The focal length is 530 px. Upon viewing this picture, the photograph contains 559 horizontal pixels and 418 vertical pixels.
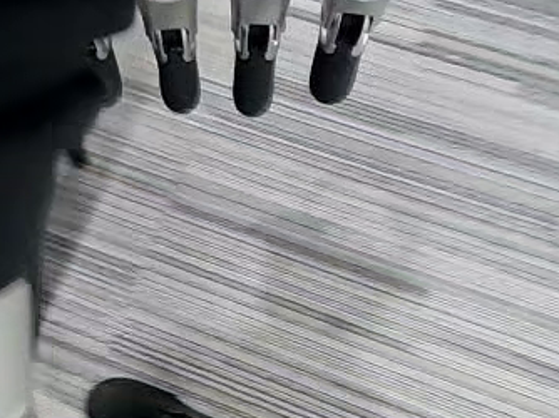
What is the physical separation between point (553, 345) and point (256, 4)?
56.0cm

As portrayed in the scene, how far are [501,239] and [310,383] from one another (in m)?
0.271

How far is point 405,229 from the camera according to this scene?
0.620 meters

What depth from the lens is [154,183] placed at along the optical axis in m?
0.606

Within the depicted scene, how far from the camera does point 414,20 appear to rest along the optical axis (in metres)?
0.720

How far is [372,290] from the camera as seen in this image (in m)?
0.593

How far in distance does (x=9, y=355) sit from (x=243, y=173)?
559 mm

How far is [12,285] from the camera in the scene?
0.064 meters

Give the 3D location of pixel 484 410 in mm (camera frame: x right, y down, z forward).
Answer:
(207, 206, 563)

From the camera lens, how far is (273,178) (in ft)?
2.049

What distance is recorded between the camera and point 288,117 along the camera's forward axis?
2.145 feet

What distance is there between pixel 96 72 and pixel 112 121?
598mm

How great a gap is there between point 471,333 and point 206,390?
28.8cm

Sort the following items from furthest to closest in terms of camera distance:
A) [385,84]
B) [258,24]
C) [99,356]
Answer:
[385,84], [99,356], [258,24]

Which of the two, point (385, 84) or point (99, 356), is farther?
point (385, 84)

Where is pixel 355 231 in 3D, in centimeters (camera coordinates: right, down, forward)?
(8.5, 2.6, 61.4)

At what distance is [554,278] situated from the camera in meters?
0.619

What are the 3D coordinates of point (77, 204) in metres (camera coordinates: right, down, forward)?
(-0.234, -0.006, 0.587)

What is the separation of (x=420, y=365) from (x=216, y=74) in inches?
16.34

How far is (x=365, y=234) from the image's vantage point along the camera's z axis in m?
0.613

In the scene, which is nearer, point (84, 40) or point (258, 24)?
point (84, 40)

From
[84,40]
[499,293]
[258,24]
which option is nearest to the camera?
[84,40]

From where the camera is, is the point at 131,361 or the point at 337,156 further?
the point at 337,156
